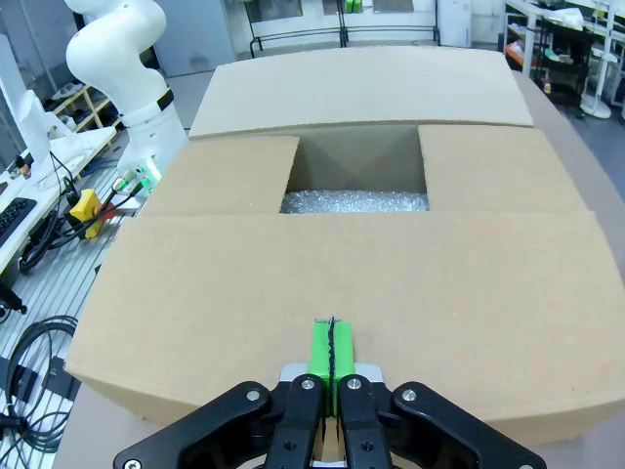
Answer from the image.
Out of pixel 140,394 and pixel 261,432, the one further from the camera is pixel 140,394.
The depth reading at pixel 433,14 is 3038mm.
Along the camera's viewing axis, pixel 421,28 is 3187mm out.
